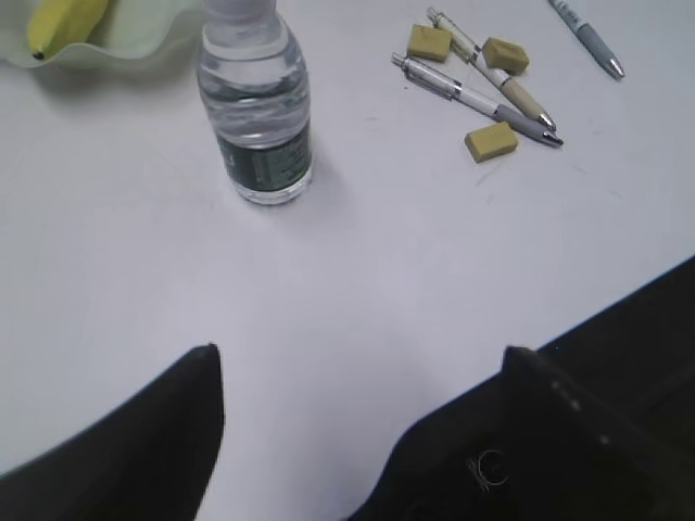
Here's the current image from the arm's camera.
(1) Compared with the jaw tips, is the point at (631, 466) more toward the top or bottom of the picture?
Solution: Bottom
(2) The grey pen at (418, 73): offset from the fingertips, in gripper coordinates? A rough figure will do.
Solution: 5 centimeters to the right; 5 centimeters up; 34 centimeters forward
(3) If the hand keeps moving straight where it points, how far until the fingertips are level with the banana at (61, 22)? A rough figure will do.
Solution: 30 centimeters
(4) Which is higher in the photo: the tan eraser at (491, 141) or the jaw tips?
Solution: The tan eraser at (491, 141)
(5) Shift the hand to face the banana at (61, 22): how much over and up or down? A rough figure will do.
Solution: 20 centimeters to the left; 8 centimeters up
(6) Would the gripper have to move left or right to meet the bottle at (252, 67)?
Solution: Left
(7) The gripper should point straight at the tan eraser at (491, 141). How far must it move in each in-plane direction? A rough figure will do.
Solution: 10 centimeters to the right; 0 centimeters up
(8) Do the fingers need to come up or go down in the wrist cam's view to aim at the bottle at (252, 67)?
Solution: Up
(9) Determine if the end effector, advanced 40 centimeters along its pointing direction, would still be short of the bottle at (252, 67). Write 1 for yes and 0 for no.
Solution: 0
